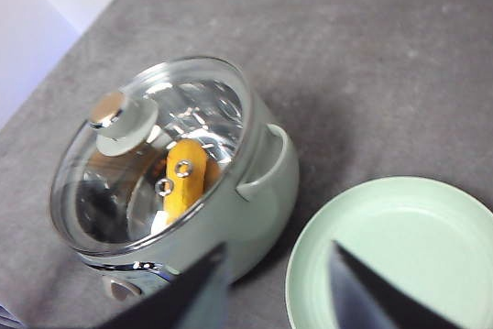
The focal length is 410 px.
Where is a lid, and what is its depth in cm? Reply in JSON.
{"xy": [153, 150], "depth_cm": 48.7}
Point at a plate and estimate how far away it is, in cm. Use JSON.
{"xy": [425, 235], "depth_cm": 38.7}
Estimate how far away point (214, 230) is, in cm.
36.5
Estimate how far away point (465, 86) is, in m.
0.47
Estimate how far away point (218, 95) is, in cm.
47.5
